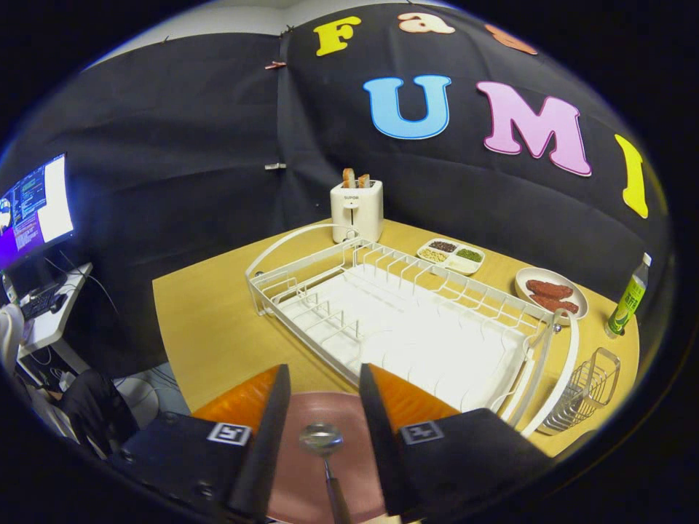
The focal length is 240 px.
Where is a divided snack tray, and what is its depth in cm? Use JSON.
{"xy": [450, 255], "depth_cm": 52.2}
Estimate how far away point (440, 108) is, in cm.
48.7
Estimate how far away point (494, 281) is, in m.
0.428
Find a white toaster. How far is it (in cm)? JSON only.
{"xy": [357, 207], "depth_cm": 52.6}
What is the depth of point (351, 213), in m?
0.545
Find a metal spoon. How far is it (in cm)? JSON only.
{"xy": [322, 439], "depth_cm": 17.7}
